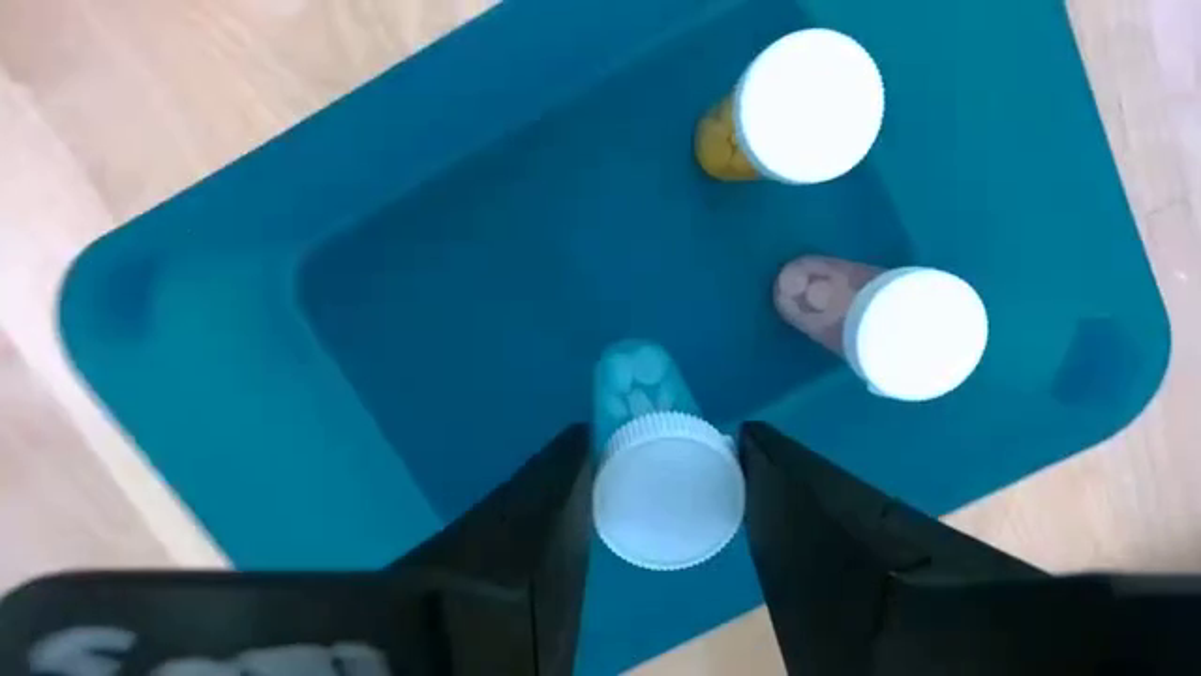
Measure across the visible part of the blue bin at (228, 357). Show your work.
Physical size ≈ 19.5 cm
Edges: (63, 319), (1131, 218)
Apparent size = √((1131 - 63)² + (319 - 218)²) = 1073 px
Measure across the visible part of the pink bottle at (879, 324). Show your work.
Physical size ≈ 2.3 cm
Edges: (873, 390), (885, 270)
Apparent size = √((885 - 873)² + (390 - 270)²) = 121 px
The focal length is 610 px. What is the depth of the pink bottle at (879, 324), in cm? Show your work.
Distance = focal length × physical size / apparent size = 610 × 2.3 / 121 = 11.6 cm
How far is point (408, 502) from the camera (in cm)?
18.0
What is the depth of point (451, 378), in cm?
18.1
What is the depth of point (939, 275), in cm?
11.4
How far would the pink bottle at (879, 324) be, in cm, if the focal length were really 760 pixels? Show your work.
Distance = focal length × physical size / apparent size = 760 × 2.3 / 121 = 14.4 cm
